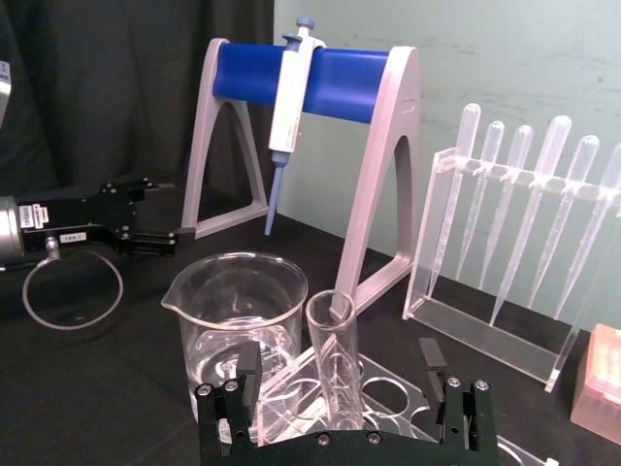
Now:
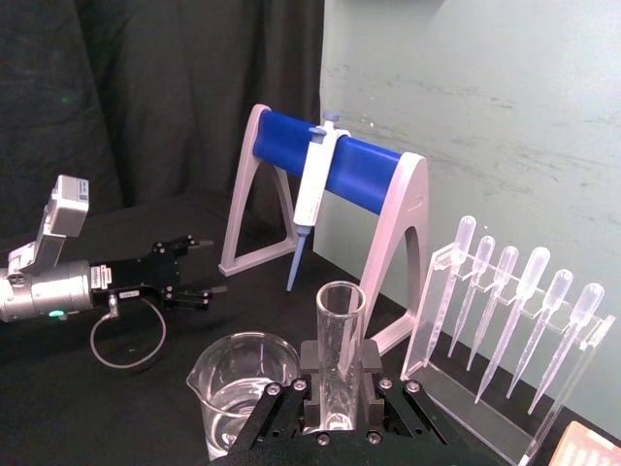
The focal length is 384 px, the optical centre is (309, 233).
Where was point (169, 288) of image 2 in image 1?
[125, 228]
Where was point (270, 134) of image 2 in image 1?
[232, 67]
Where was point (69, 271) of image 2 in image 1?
out of view
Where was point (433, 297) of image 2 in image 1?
[437, 208]
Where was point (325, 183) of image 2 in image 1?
[303, 102]
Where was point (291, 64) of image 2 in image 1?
[242, 28]
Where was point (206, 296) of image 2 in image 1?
[171, 237]
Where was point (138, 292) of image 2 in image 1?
[85, 235]
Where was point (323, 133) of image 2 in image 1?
[299, 39]
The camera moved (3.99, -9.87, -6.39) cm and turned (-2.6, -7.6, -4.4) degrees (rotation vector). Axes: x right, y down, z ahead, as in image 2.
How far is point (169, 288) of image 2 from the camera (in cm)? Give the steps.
Same point in image 1: (125, 228)
Lens distortion: small
With the camera's turn undone = (125, 228) rotated by (2.6, 7.6, 4.4) degrees = (185, 200)
Parallax in y = 200 - 288 = -88 px
Pixels from centre = 200 - 233 = -33 px
Depth = (focal length × move down - pixels from centre × move ahead) / parallax = (384 × (-9.87) - (-33) × (-6.39)) / (-88) = (-3790.08 - 210.87) / (-88) = -4000.95 / (-88) = 45.5 cm
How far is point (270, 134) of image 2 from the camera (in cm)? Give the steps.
Same point in image 1: (232, 67)
Lens distortion: small
With the camera's turn undone = (232, 67) rotated by (2.6, 7.6, 4.4) degrees = (296, 45)
Parallax in y = 45 - 134 = -89 px
Pixels from centre = 45 - 233 = -188 px
Depth = (focal length × move down - pixels from centre × move ahead) / parallax = (384 × (-9.87) - (-188) × (-6.39)) / (-89) = (-3790.08 - 1201.32) / (-89) = -4991.4 / (-89) = 56.1 cm
